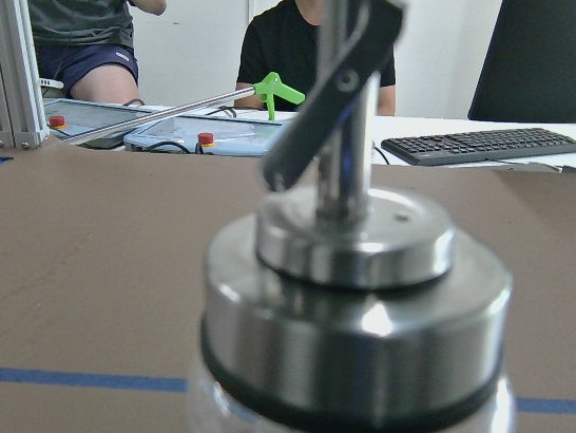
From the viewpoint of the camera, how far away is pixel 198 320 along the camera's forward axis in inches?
13.10

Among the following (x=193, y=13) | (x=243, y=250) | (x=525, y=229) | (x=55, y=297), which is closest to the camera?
(x=243, y=250)

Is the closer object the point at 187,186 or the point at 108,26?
the point at 187,186

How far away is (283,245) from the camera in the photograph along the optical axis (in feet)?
0.67

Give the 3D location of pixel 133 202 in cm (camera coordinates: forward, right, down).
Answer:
(50.0, -15.9, -1.5)

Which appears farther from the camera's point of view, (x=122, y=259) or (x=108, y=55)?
(x=108, y=55)

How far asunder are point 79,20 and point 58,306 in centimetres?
142.7

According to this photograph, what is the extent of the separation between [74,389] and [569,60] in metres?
0.74

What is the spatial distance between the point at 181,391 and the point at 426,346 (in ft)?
0.49

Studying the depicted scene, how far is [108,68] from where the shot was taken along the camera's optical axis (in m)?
1.46

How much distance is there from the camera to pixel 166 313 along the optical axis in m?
0.34

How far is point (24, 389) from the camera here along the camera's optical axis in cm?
27.0

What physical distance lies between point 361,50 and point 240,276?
105mm

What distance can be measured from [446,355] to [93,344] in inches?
8.53

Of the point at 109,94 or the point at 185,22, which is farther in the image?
the point at 185,22

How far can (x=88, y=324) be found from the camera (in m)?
0.32

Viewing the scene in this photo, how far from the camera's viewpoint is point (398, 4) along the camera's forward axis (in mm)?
174

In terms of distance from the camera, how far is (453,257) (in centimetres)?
22.9

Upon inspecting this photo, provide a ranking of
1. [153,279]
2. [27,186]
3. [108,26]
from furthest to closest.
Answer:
[108,26] > [27,186] > [153,279]

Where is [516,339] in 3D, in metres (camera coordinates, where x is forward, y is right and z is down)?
(0.331, 0.154, 0.083)

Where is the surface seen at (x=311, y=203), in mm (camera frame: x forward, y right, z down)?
(229, 11, -6)

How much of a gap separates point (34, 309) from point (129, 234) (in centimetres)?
11.9

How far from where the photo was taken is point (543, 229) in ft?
1.60
